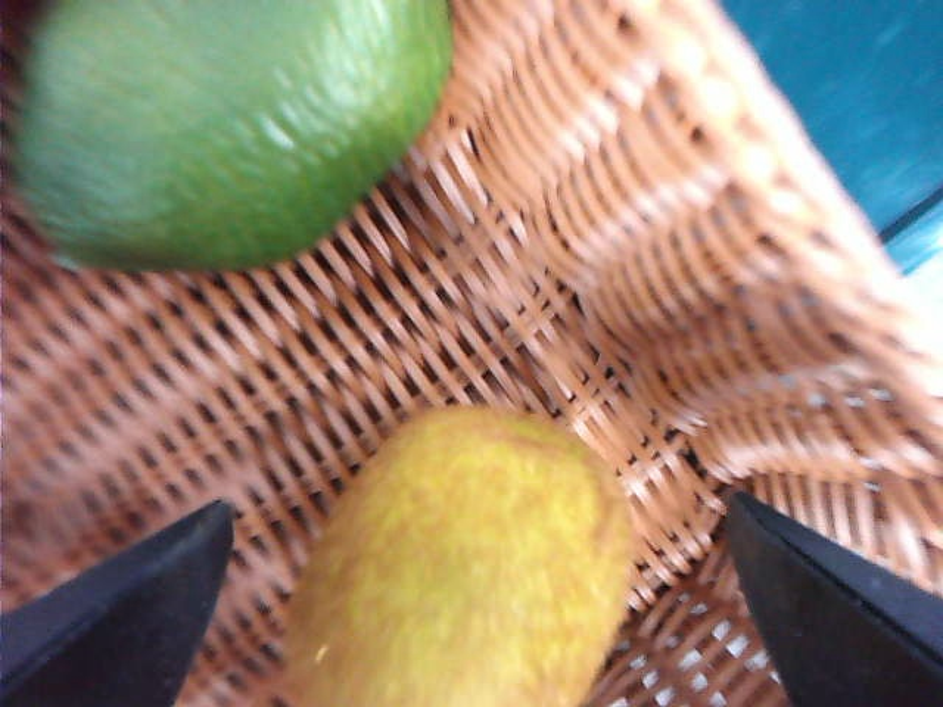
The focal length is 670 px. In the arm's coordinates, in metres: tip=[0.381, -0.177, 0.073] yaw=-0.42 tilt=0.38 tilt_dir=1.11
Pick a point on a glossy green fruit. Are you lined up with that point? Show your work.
Glossy green fruit: pixel (198, 133)
Spot straight below the gripper: (488, 515)
Offset right in the picture ≈ -0.046 m
Offset up in the picture ≈ 0.065 m
Picture right, in the arm's axes = (cos(yaw), sin(yaw)) = (cos(-0.42), sin(-0.42)) = (0.913, -0.408)
Picture up, in the arm's axes = (-sin(yaw), cos(yaw)) = (0.408, 0.913)
Move = offset right × picture right + offset up × picture up = -0.046 × (0.913, -0.408) + 0.065 × (0.408, 0.913) = (-0.015, 0.078) m
Target = tip + move = (0.381, -0.177) + (-0.015, 0.078) = (0.366, -0.099) m
Length of the move = √((-0.015)² + 0.078²) = 0.079 m
Lined up (within 0.02 m)? 0.079 ≥ 0.02, so no
